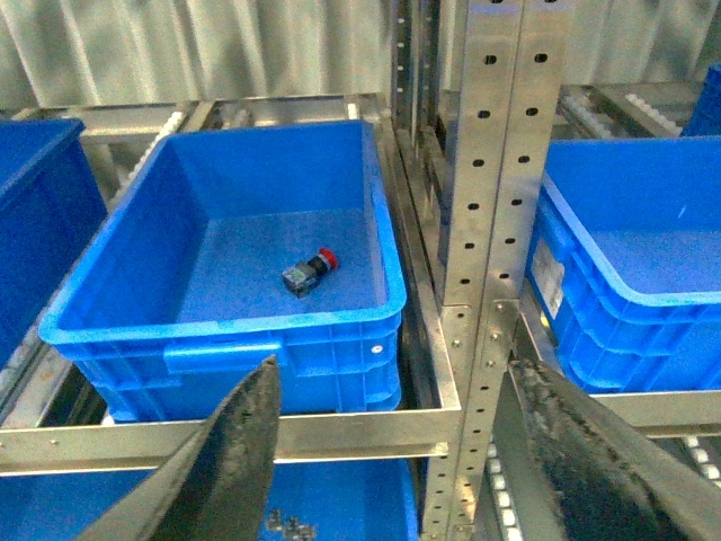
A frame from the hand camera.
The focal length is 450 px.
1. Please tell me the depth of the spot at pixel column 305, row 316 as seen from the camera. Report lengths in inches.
Roughly 15.4 inches from the viewpoint.
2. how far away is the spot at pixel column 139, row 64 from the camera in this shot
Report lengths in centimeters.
Maybe 113.2 centimeters.
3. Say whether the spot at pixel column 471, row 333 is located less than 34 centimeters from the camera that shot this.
No
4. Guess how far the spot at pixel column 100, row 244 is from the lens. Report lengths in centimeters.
It's roughly 49.4 centimeters from the lens.
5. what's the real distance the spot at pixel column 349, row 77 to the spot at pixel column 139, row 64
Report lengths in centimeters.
It's about 53.7 centimeters.
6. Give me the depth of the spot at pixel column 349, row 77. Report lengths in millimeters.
Around 1155 millimeters.
